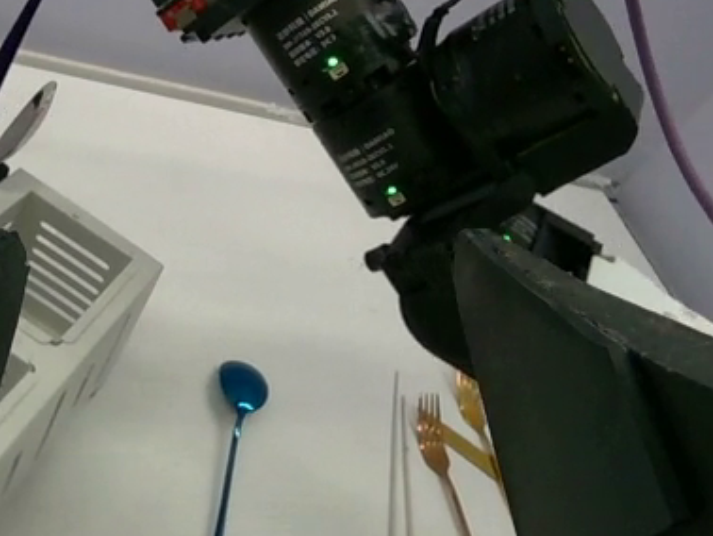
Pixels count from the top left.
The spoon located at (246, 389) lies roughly 424 millimetres from the fingertips.
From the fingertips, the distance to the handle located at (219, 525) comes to 384 millimetres.
